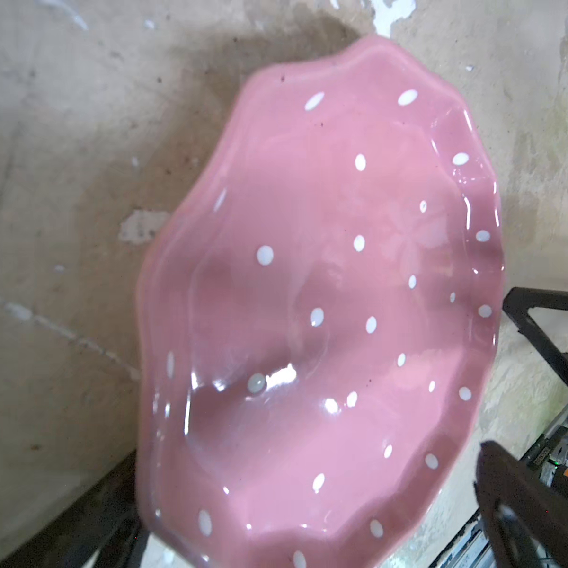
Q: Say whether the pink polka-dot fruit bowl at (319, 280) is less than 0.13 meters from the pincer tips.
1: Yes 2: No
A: 1: Yes
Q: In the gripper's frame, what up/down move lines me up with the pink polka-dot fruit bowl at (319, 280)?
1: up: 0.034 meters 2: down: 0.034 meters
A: 1: up: 0.034 meters
